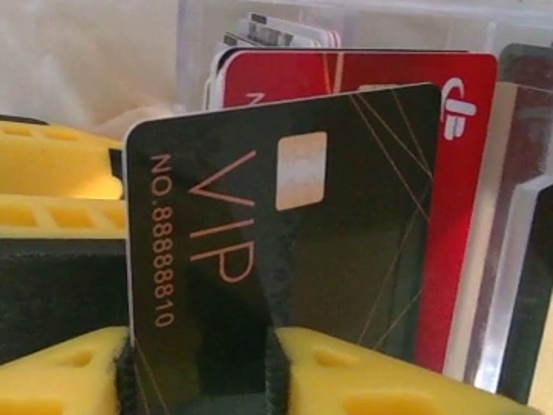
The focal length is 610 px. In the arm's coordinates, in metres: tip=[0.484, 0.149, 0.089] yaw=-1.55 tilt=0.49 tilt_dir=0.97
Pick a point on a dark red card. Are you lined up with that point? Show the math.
Dark red card: pixel (253, 77)
Spot straight below the gripper: (204, 356)
Gap right in the picture ≈ 0.004 m
Gap up in the picture ≈ 0.043 m
Picture right, in the arm's axes = (cos(yaw), sin(yaw)) = (cos(-1.55), sin(-1.55)) = (0.021, -1.000)
Picture up, in the arm's axes = (-sin(yaw), cos(yaw)) = (1.000, 0.021)
Move = gap right × picture right + gap up × picture up = 0.004 × (0.021, -1.000) + 0.043 × (1.000, 0.021) = (0.043, -0.003) m
Goal = tip + move = (0.484, 0.149) + (0.043, -0.003) = (0.527, 0.146) m
Length of the move = √(0.043² + (-0.003)²) = 0.043 m
Lined up (within 0.02 m)? 0.043 ≥ 0.02, so no
